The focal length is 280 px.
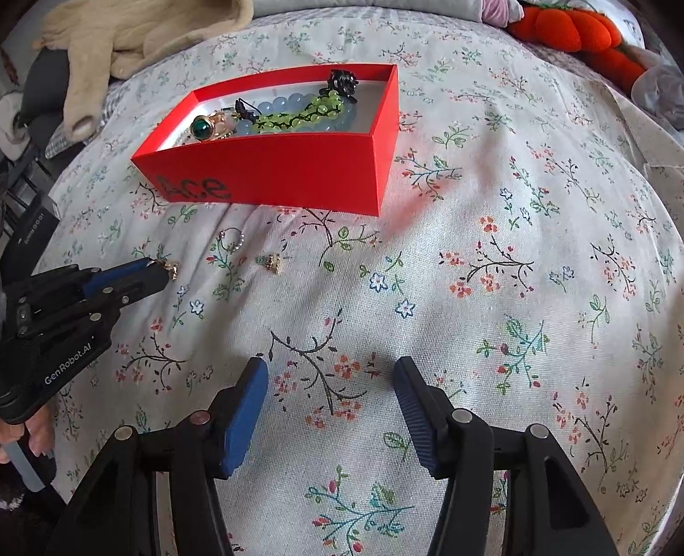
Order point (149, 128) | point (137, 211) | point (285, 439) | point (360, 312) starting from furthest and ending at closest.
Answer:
point (149, 128), point (137, 211), point (360, 312), point (285, 439)

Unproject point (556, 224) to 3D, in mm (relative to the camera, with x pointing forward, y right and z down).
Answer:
(143, 145, -38)

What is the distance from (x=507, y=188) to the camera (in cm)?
15.2

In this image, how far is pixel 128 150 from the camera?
0.247 metres

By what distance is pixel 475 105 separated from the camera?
0.206 meters

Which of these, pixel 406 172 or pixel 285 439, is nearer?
pixel 285 439

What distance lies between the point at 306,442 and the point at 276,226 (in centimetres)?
11.6

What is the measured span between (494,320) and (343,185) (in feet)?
0.337

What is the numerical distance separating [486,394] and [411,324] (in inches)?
1.98

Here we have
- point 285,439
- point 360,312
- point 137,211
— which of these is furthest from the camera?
point 137,211

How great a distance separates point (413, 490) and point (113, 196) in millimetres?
343

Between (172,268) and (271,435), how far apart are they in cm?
12.9

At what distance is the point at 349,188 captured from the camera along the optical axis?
14.0 centimetres

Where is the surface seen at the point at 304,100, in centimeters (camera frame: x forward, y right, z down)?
(15.5, -2.4, -11.8)

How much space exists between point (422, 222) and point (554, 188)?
124 mm

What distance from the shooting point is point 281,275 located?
142 millimetres

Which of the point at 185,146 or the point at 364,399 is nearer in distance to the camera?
the point at 364,399

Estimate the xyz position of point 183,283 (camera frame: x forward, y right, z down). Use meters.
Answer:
(0.157, -0.102, 0.002)

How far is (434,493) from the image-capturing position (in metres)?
0.085

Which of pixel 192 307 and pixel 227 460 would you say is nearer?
pixel 227 460

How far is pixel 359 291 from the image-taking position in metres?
0.133

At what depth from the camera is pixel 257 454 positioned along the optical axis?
98 millimetres

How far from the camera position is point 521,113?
0.200 metres
